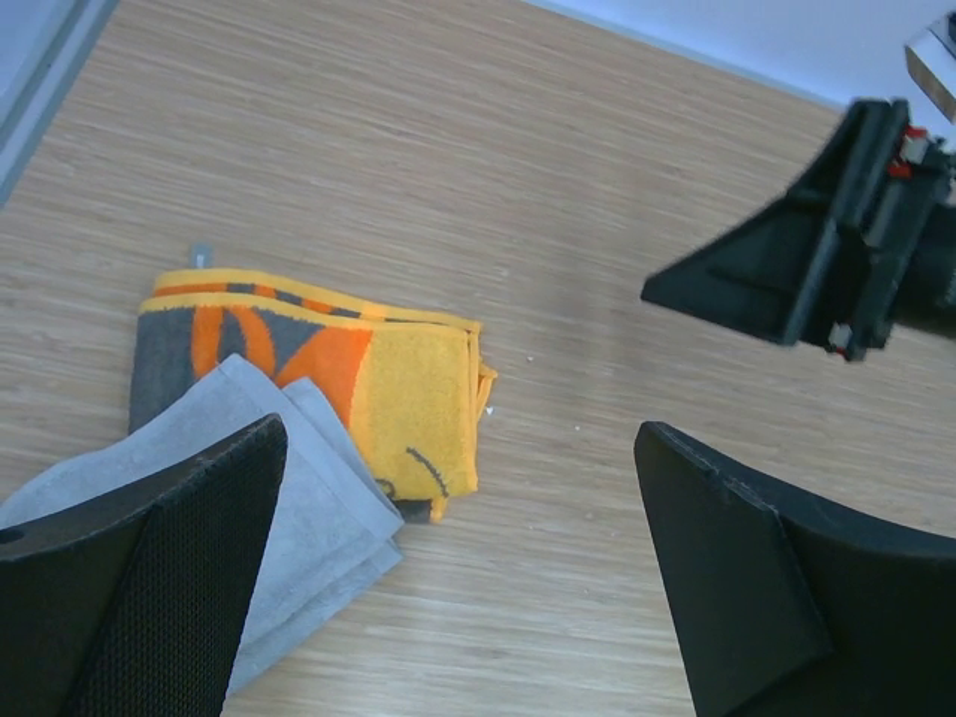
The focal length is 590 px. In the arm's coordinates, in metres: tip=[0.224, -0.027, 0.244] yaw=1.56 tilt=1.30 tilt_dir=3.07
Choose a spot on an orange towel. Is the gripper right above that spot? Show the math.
Orange towel: pixel (381, 372)
Where the gripper would land: (382, 537)
Gap right in the image ≈ -0.006 m
Gap up in the image ≈ 0.105 m
Image right, in the arm's axes = (cos(yaw), sin(yaw)) = (cos(1.56), sin(1.56)) = (0.011, 1.000)
Image up, in the arm's axes = (-sin(yaw), cos(yaw)) = (-1.000, 0.011)
Move = gap right × image right + gap up × image up = -0.006 × (0.011, 1.000) + 0.105 × (-1.000, 0.011) = (-0.105, -0.005) m
New position = tip + move = (0.224, -0.027) + (-0.105, -0.005) = (0.119, -0.032) m
Distance to move = √((-0.105)² + (-0.005)²) = 0.105 m
Lined up (within 0.02 m)? 0.105 ≥ 0.02, so no
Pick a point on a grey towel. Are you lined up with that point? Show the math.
Grey towel: pixel (292, 501)
Where the gripper would land: (382, 537)
Gap right in the image ≈ -0.050 m
Gap up in the image ≈ 0.016 m
Image right, in the arm's axes = (cos(yaw), sin(yaw)) = (cos(1.56), sin(1.56)) = (0.011, 1.000)
Image up, in the arm's axes = (-sin(yaw), cos(yaw)) = (-1.000, 0.011)
Move = gap right × image right + gap up × image up = -0.050 × (0.011, 1.000) + 0.016 × (-1.000, 0.011) = (-0.017, -0.050) m
New position = tip + move = (0.224, -0.027) + (-0.017, -0.050) = (0.207, -0.077) m
Distance to move = √((-0.017)² + (-0.050)²) = 0.053 m
Lined up (within 0.02 m)? 0.053 ≥ 0.02, so no
